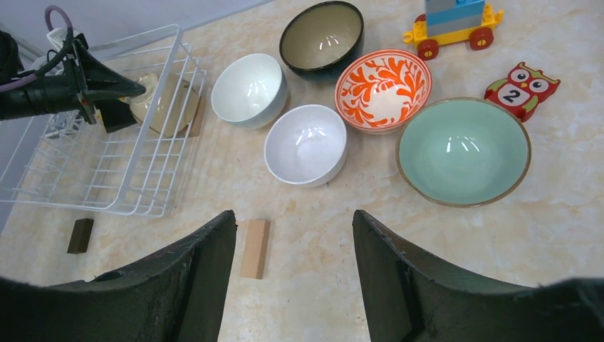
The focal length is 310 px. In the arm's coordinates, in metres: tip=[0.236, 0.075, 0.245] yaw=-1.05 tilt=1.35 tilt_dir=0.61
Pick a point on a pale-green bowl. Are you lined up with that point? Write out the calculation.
Pale-green bowl: at (464, 142)
Spot straight below the gripper: (376, 277)
Offset right in the picture ≈ 0.116 m
Offset up in the picture ≈ 0.130 m
Picture right, in the arm's axes = (cos(yaw), sin(yaw)) = (cos(-1.05), sin(-1.05)) = (0.498, -0.867)
Picture up, in the arm's axes = (-sin(yaw), cos(yaw)) = (0.867, 0.498)
Move = offset right · picture right + offset up · picture up = 0.116 · (0.498, -0.867) + 0.130 · (0.867, 0.498) = (0.170, -0.036) m
Goal = tip + move = (0.236, 0.075) + (0.170, -0.036) = (0.406, 0.039) m
Length of the move = √(0.170² + (-0.036)²) = 0.174 m
Lined up (within 0.02 m)? 0.174 ≥ 0.02, so no
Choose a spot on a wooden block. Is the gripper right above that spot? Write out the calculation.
Wooden block: at (256, 241)
Spot straight below the gripper: (376, 277)
Offset right in the picture ≈ -0.145 m
Offset up in the picture ≈ 0.050 m
Picture right, in the arm's axes = (cos(yaw), sin(yaw)) = (cos(-1.05), sin(-1.05)) = (0.498, -0.867)
Picture up, in the arm's axes = (-sin(yaw), cos(yaw)) = (0.867, 0.498)
Move = offset right · picture right + offset up · picture up = -0.145 · (0.498, -0.867) + 0.050 · (0.867, 0.498) = (-0.029, 0.151) m
Goal = tip + move = (0.236, 0.075) + (-0.029, 0.151) = (0.207, 0.226) m
Length of the move = √((-0.029)² + 0.151²) = 0.154 m
Lined up (within 0.02 m)? 0.154 ≥ 0.02, so no
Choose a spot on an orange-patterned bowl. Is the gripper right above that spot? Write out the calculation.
Orange-patterned bowl: at (384, 83)
Spot straight below the gripper: (376, 277)
Offset right in the picture ≈ 0.043 m
Offset up in the picture ≈ 0.240 m
Picture right, in the arm's axes = (cos(yaw), sin(yaw)) = (cos(-1.05), sin(-1.05)) = (0.498, -0.867)
Picture up, in the arm's axes = (-sin(yaw), cos(yaw)) = (0.867, 0.498)
Move = offset right · picture right + offset up · picture up = 0.043 · (0.498, -0.867) + 0.240 · (0.867, 0.498) = (0.229, 0.082) m
Goal = tip + move = (0.236, 0.075) + (0.229, 0.082) = (0.465, 0.157) m
Length of the move = √(0.229² + 0.082²) = 0.243 m
Lined up (within 0.02 m)? 0.243 ≥ 0.02, so no
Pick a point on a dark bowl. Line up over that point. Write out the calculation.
Dark bowl: at (321, 42)
Spot straight below the gripper: (376, 277)
Offset right in the picture ≈ -0.038 m
Offset up in the picture ≈ 0.339 m
Picture right, in the arm's axes = (cos(yaw), sin(yaw)) = (cos(-1.05), sin(-1.05)) = (0.498, -0.867)
Picture up, in the arm's axes = (-sin(yaw), cos(yaw)) = (0.867, 0.498)
Move = offset right · picture right + offset up · picture up = -0.038 · (0.498, -0.867) + 0.339 · (0.867, 0.498) = (0.275, 0.202) m
Goal = tip + move = (0.236, 0.075) + (0.275, 0.202) = (0.511, 0.277) m
Length of the move = √(0.275² + 0.202²) = 0.341 m
Lined up to begin with (within 0.02 m)? 0.341 ≥ 0.02, so no
